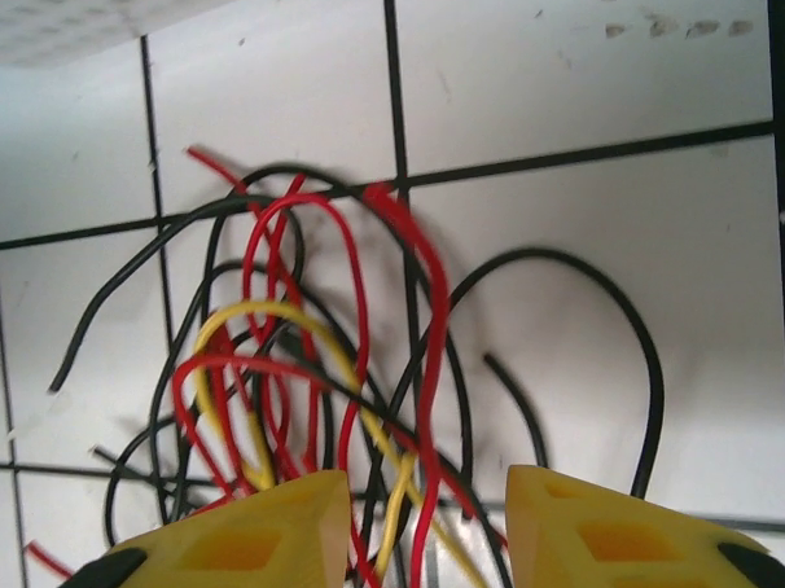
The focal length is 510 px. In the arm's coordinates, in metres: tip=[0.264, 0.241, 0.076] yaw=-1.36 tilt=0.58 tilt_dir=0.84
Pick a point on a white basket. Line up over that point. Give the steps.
White basket: at (49, 29)
Spot straight below the gripper: (500, 421)
Error right in the picture ≈ -0.158 m
Error up in the picture ≈ 0.140 m
Picture right, in the arm's axes = (cos(yaw), sin(yaw)) = (cos(-1.36), sin(-1.36)) = (0.209, -0.978)
Picture up, in the arm's axes = (-sin(yaw), cos(yaw)) = (0.978, 0.209)
Move = error right × picture right + error up × picture up = -0.158 × (0.209, -0.978) + 0.140 × (0.978, 0.209) = (0.104, 0.184) m
Goal = tip + move = (0.264, 0.241) + (0.104, 0.184) = (0.368, 0.425) m
Length of the move = √(0.104² + 0.184²) = 0.211 m
Lined up before the move (within 0.02 m)? 0.211 ≥ 0.02, so no
